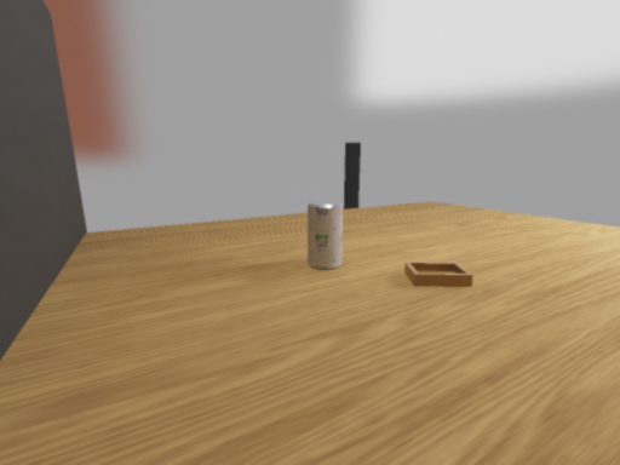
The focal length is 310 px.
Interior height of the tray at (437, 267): 1.4 cm
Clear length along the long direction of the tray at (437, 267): 7.9 cm
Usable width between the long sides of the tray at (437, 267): 5.0 cm
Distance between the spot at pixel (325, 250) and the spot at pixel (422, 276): 17.0 cm
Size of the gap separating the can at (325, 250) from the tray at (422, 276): 11.6 cm
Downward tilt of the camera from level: 13 deg
